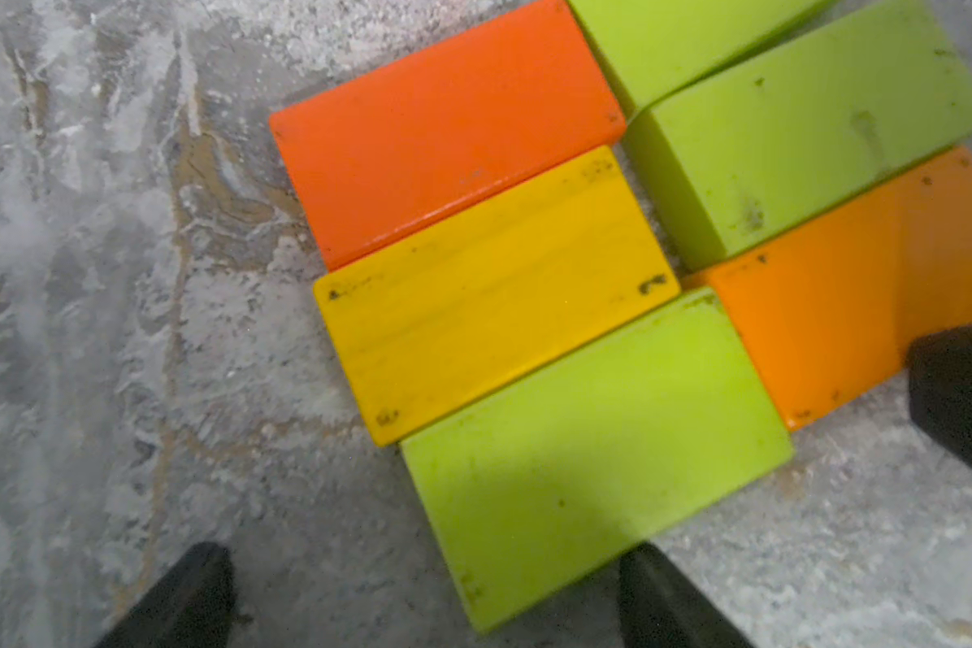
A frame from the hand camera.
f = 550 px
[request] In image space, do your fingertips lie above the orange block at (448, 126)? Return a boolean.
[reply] False.
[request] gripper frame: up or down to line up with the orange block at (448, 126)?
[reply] In the end effector's frame, pointing straight at the orange block at (448, 126) requires the gripper to move up.
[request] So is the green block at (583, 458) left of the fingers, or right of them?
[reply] To line up with the green block at (583, 458), the gripper must shift right.
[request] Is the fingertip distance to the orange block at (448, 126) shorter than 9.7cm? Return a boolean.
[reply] true
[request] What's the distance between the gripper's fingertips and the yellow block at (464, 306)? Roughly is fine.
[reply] From the fingertips, the distance to the yellow block at (464, 306) comes to 0.05m.
